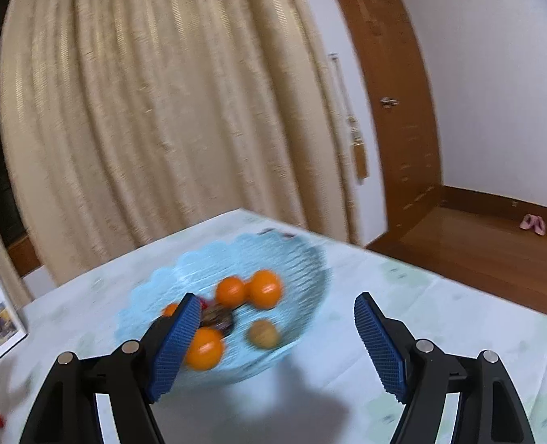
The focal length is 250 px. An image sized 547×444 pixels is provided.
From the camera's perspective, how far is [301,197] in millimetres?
967

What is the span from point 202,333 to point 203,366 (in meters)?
0.029

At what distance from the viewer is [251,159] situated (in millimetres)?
822

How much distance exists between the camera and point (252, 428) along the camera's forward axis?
130mm

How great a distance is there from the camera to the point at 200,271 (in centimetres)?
30.4

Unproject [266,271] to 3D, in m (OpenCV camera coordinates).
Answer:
(-0.007, 0.051, 0.254)

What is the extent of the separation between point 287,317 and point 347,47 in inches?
55.74

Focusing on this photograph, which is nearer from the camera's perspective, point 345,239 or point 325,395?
point 325,395

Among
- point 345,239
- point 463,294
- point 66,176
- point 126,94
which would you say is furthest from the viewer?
point 345,239

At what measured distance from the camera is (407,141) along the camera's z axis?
1.495m

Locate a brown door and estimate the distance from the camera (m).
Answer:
(399, 109), 1.400 m

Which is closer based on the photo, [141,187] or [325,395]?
[325,395]

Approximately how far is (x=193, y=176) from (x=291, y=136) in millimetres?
383

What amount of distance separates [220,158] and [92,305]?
619 mm

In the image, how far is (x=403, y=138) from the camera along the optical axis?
1.462 metres

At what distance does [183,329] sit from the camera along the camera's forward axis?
90 millimetres

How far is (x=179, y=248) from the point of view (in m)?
0.479

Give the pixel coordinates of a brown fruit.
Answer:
[263,333]

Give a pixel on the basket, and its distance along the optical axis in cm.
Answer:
[306, 267], 24.8 cm

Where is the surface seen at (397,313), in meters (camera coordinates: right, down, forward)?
(0.114, 0.083, 0.196)
